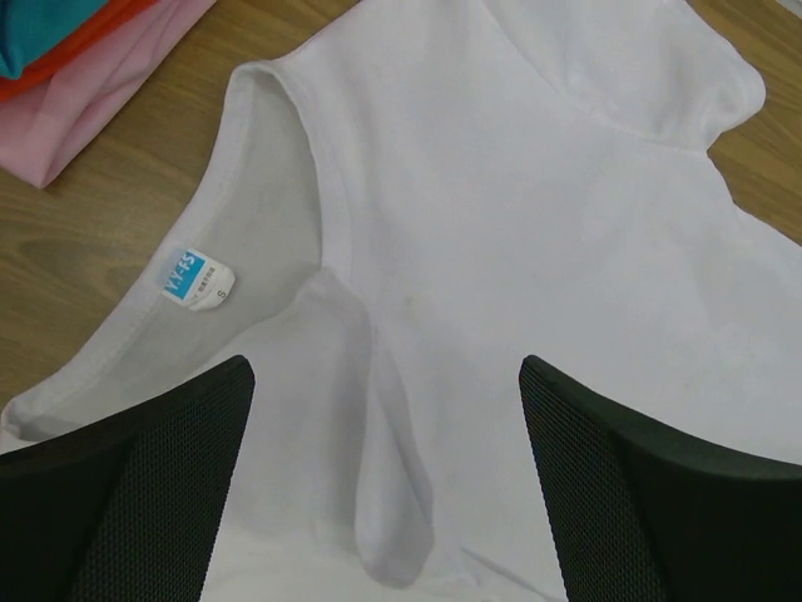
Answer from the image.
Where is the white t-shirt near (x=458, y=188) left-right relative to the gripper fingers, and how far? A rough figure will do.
Probably 3cm to the right.

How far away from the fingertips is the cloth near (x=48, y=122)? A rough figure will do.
Looks like 17cm.

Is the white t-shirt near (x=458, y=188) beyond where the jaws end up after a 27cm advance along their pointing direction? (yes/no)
no

